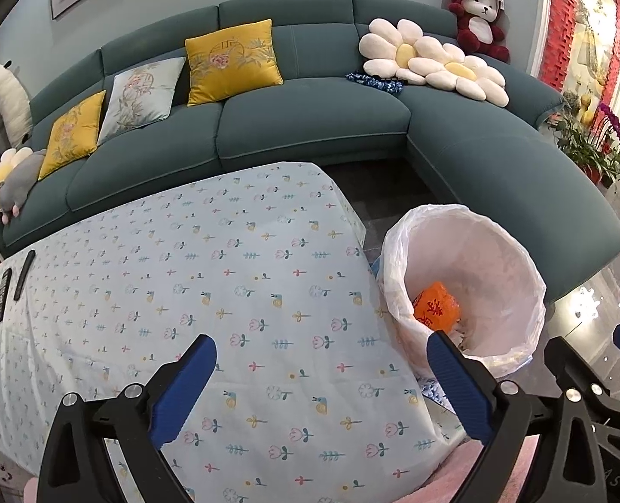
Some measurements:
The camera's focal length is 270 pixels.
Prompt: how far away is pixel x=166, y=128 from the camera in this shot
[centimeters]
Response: It's about 83 centimeters away.

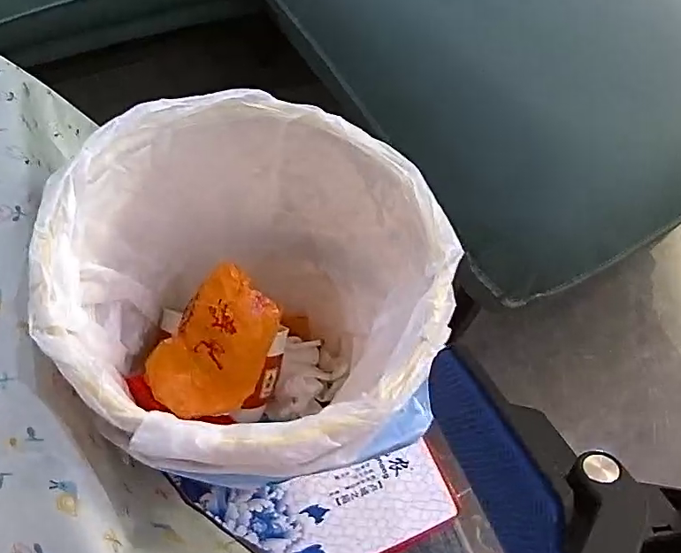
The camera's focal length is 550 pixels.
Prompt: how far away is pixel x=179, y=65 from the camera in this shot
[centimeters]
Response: It's about 111 centimeters away.

